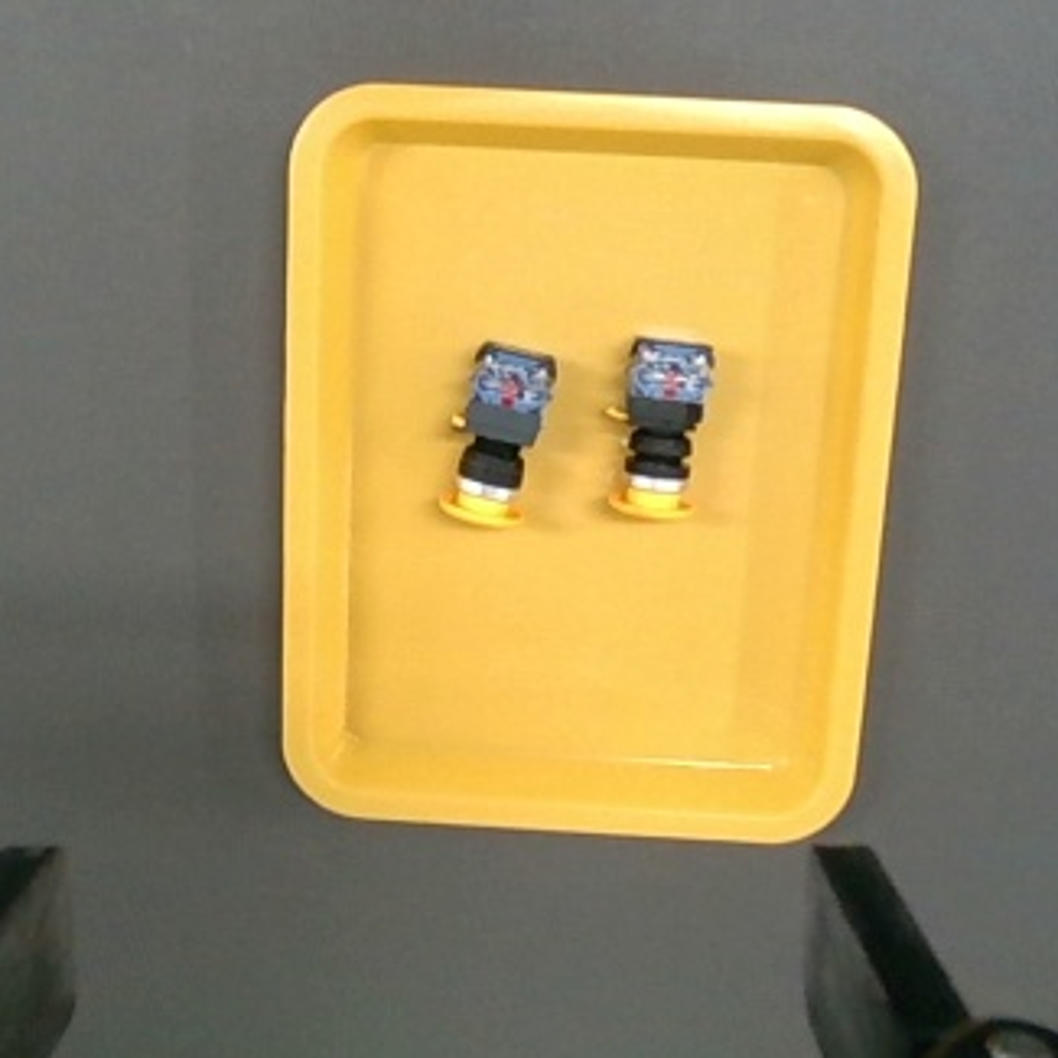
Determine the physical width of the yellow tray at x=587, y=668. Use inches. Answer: approximately 10.4in
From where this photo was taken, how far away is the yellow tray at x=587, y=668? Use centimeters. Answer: approximately 60.0cm
